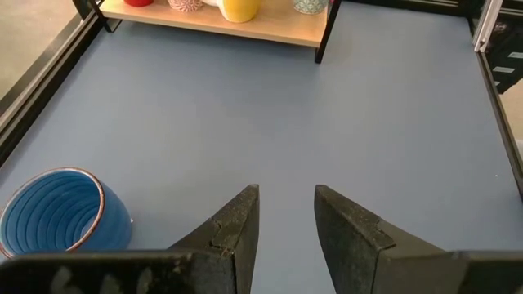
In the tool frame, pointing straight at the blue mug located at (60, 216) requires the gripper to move down.
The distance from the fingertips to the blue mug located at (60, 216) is 29.5 cm.
